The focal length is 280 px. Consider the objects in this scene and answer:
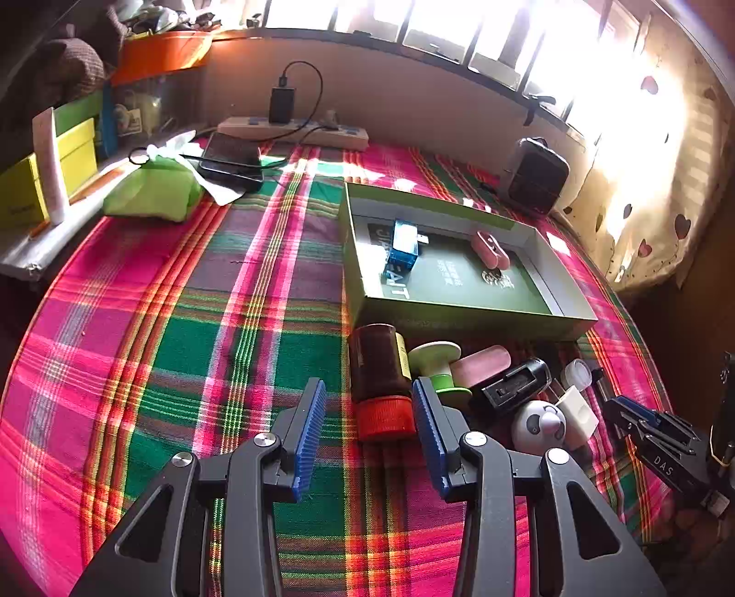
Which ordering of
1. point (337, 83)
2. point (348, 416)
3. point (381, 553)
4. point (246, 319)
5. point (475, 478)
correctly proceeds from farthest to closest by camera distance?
point (337, 83) → point (246, 319) → point (348, 416) → point (381, 553) → point (475, 478)

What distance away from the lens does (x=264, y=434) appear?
3.10 inches

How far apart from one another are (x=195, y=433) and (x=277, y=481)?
0.265ft

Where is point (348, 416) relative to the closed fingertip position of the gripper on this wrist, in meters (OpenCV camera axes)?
(-0.009, 0.021, 0.013)

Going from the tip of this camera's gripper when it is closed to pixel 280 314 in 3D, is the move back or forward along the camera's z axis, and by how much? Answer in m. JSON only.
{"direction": "forward", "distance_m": 0.044}

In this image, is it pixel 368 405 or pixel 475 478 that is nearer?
pixel 475 478

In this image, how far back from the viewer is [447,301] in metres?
0.218

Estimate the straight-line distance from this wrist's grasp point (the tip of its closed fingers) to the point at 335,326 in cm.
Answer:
5.8

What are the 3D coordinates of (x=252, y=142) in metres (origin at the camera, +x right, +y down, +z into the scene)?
(-0.182, -0.271, 0.366)

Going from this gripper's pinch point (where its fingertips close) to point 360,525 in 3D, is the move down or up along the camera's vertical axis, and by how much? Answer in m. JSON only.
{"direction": "down", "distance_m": 0.066}

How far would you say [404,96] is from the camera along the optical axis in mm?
445

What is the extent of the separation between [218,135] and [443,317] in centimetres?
37.8

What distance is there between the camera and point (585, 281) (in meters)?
0.347

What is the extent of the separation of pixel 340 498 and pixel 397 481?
3.0cm

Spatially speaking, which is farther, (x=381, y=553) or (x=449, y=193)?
(x=449, y=193)

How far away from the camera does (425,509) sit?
0.117m

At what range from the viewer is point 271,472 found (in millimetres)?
68

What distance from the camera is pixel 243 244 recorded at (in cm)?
20.8

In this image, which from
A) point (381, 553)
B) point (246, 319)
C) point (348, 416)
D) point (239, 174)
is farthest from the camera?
point (239, 174)

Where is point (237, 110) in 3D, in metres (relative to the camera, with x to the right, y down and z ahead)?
(-0.271, -0.423, 0.438)

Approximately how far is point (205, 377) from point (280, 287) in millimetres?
81

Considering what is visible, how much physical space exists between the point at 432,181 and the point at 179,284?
1.250ft

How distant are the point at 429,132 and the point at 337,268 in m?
0.479

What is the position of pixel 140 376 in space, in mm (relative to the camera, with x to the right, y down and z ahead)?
(-130, 37, 121)

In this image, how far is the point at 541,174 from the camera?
37.5 cm

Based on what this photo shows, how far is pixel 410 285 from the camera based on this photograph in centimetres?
21.9

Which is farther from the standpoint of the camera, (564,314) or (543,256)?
(543,256)
